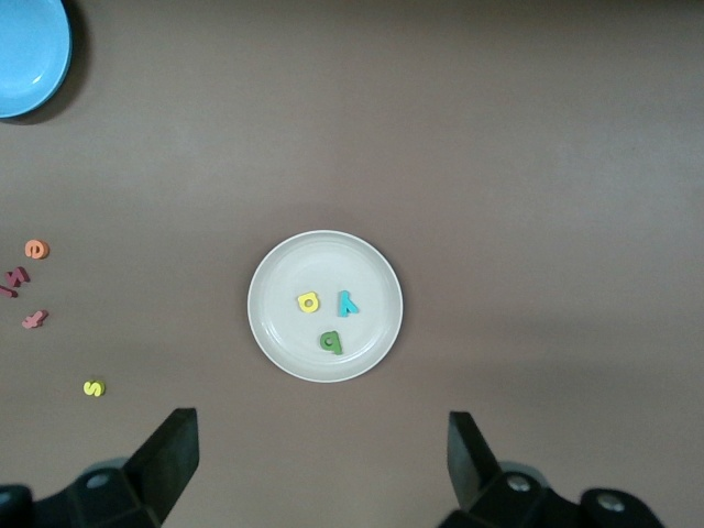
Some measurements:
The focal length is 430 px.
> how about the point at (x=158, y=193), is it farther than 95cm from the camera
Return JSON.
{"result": false}
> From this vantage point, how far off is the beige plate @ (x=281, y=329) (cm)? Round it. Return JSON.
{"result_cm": 57}
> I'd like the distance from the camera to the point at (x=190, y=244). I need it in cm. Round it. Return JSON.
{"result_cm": 57}
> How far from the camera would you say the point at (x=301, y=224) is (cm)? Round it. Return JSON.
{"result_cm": 56}
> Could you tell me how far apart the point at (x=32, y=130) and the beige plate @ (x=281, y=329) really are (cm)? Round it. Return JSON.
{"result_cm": 42}
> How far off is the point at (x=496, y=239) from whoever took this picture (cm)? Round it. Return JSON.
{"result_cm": 55}
